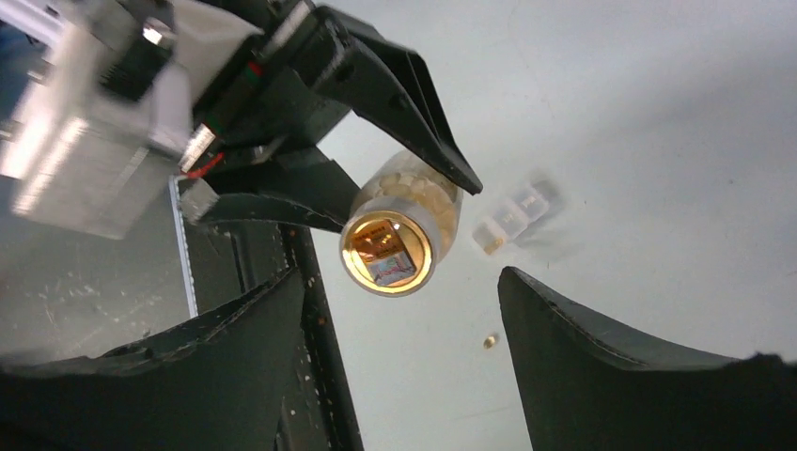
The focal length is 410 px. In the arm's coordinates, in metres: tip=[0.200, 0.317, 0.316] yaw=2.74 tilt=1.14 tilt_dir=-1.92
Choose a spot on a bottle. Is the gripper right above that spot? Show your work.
Bottle: at (399, 230)
Where the gripper would land: (404, 278)
Offset right in the picture ≈ -0.001 m
Offset up in the picture ≈ 0.017 m
Picture right, in the arm's axes = (cos(yaw), sin(yaw)) = (cos(2.74), sin(2.74)) = (-0.920, 0.391)
Picture up, in the arm's axes = (-sin(yaw), cos(yaw)) = (-0.391, -0.920)
Move = offset right * picture right + offset up * picture up = -0.001 * (-0.920, 0.391) + 0.017 * (-0.391, -0.920) = (-0.006, -0.016) m
Goal = tip + move = (0.200, 0.317) + (-0.006, -0.016) = (0.194, 0.301) m
Distance to move = sqrt((-0.006)^2 + (-0.016)^2) = 0.017 m
Lined up (within 0.02 m)? 0.017 < 0.02, so yes
